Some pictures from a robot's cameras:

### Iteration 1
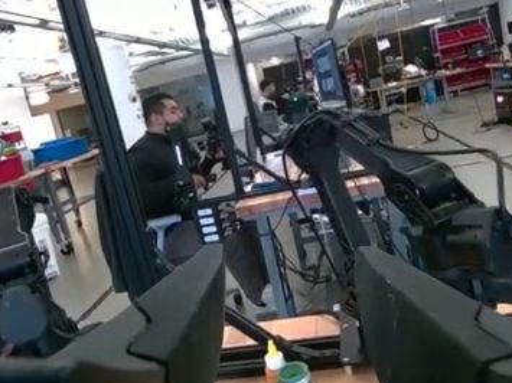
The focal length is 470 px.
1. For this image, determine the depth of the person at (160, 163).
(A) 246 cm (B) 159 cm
A

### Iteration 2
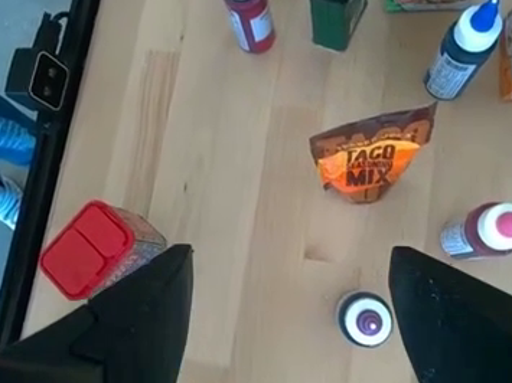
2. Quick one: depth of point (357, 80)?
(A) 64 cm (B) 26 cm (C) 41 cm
C
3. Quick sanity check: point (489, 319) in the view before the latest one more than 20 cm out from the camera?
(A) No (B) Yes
A

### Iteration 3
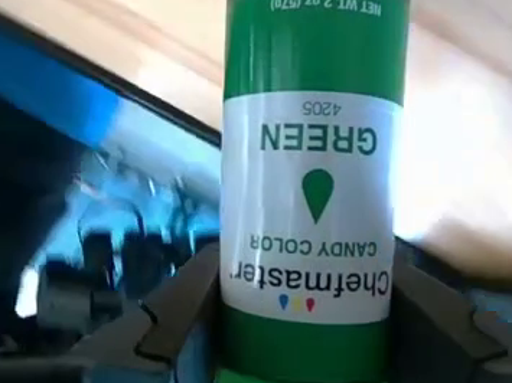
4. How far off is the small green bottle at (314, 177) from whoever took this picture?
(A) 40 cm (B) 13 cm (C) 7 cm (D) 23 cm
C
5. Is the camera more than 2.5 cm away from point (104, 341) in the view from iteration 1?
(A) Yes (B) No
A
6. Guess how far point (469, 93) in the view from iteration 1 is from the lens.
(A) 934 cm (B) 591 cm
B
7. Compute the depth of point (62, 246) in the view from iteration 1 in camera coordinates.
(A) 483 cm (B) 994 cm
A
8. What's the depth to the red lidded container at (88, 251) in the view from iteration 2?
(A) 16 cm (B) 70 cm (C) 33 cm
C
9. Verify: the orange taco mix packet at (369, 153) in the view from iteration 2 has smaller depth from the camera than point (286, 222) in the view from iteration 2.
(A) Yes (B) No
A
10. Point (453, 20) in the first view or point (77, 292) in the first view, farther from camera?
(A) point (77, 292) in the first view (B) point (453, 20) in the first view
B
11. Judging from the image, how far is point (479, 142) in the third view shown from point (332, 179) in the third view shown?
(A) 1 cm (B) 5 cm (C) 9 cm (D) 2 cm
C
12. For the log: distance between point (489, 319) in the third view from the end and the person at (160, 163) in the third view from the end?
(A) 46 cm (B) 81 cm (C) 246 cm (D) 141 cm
C
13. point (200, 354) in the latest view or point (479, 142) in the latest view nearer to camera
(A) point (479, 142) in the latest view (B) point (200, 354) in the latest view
B
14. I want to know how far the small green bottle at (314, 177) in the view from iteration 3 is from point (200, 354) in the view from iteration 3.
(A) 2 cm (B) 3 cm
B
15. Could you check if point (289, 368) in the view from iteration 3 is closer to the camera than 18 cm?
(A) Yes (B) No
A
